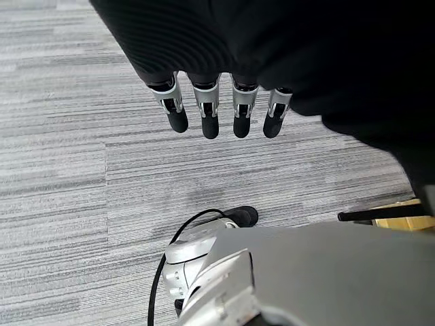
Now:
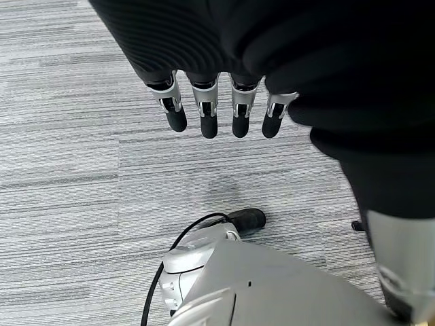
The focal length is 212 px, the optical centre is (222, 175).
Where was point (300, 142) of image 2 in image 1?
[286, 141]
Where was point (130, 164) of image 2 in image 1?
[117, 167]
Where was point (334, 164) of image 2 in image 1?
[319, 160]
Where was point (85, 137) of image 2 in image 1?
[69, 141]
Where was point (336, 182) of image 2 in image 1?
[321, 177]
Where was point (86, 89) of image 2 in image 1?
[68, 93]
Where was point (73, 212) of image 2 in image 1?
[58, 220]
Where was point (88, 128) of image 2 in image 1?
[71, 132]
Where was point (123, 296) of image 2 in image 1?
[116, 305]
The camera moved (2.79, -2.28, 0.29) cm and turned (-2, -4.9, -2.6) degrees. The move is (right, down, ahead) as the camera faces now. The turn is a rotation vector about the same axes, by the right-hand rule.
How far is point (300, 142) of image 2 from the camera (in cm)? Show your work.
Same point in image 1: (286, 141)
Lens distortion: small
With the camera's turn undone = (286, 141) rotated by (2, 4.9, 2.6) degrees = (309, 136)
Shift in x = 309 - 300 = 9 px, too small to triangulate
Estimated depth ~ 68.7 cm
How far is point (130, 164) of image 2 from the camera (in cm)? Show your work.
Same point in image 1: (117, 167)
Lens distortion: small
With the camera's turn undone = (117, 167) rotated by (2, 4.9, 2.6) degrees = (139, 156)
Shift in x = 139 - 130 = 9 px, too small to triangulate
Estimated depth ~ 61.9 cm
